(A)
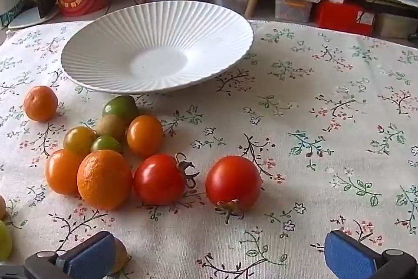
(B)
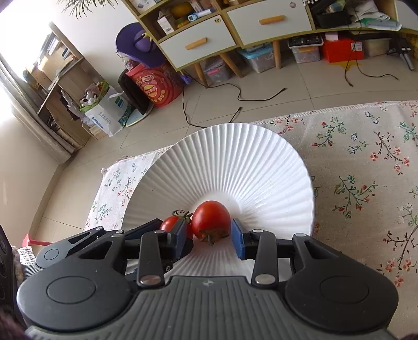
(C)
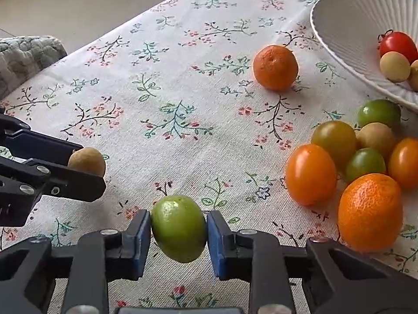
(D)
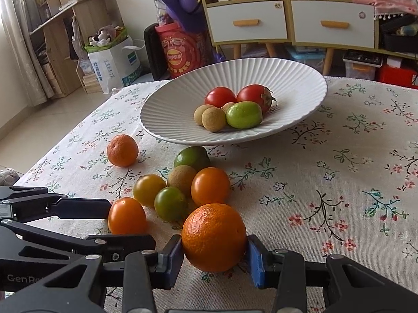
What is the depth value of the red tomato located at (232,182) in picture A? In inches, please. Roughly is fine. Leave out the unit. 8
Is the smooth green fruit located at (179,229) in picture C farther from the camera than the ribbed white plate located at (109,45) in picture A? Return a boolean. False
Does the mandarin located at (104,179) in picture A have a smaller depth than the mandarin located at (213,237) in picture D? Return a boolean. False
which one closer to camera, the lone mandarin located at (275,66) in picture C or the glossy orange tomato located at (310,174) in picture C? glossy orange tomato
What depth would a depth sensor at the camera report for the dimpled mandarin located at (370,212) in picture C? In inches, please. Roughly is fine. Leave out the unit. 5
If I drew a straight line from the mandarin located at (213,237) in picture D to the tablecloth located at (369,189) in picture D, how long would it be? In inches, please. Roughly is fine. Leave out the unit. 6
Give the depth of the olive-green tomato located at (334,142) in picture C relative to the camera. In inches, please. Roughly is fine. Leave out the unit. 7
